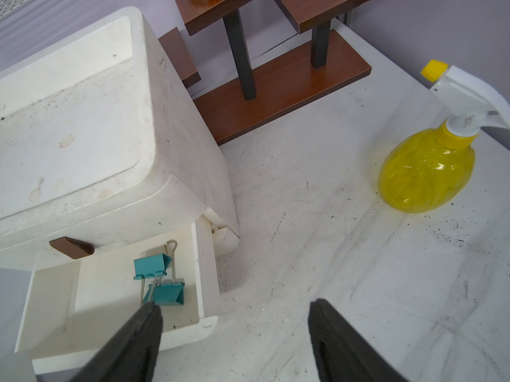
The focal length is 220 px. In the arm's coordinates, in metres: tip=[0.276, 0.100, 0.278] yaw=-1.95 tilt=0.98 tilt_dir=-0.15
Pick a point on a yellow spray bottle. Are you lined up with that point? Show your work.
Yellow spray bottle: pixel (426, 169)
Spot straight below the gripper: (289, 311)
Gap right in the picture ≈ 0.182 m
Gap up in the picture ≈ 0.141 m
Picture right, in the arm's axes = (cos(yaw), sin(yaw)) = (cos(-1.95), sin(-1.95)) = (-0.370, -0.929)
Picture up, in the arm's axes = (-sin(yaw), cos(yaw)) = (0.929, -0.370)
Move = gap right · picture right + gap up · picture up = 0.182 · (-0.370, -0.929) + 0.141 · (0.929, -0.370) = (0.064, -0.221) m
New position = tip + move = (0.276, 0.100) + (0.064, -0.221) = (0.340, -0.121) m
Length of the move = √(0.064² + (-0.221)²) = 0.230 m
Lined up (within 0.02 m)? 0.230 ≥ 0.02, so no
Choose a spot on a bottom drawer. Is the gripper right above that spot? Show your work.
Bottom drawer: pixel (82, 299)
Spot straight below the gripper: (289, 311)
Gap right in the picture ≈ -0.295 m
Gap up in the picture ≈ 0.011 m
Picture right, in the arm's axes = (cos(yaw), sin(yaw)) = (cos(-1.95), sin(-1.95)) = (-0.370, -0.929)
Picture up, in the arm's axes = (-sin(yaw), cos(yaw)) = (0.929, -0.370)
Move = gap right · picture right + gap up · picture up = -0.295 · (-0.370, -0.929) + 0.011 · (0.929, -0.370) = (0.119, 0.270) m
New position = tip + move = (0.276, 0.100) + (0.119, 0.270) = (0.395, 0.370) m
Length of the move = √(0.119² + 0.270²) = 0.295 m
Lined up (within 0.02 m)? 0.295 ≥ 0.02, so no
